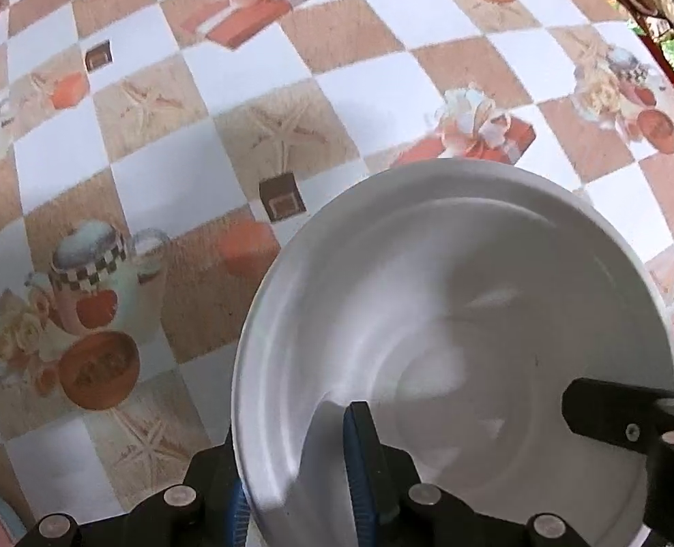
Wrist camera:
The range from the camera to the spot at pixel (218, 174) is 223mm.
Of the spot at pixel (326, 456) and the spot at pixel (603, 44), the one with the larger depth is the spot at pixel (603, 44).
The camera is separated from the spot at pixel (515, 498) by 126mm.
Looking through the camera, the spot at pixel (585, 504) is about 108mm away.
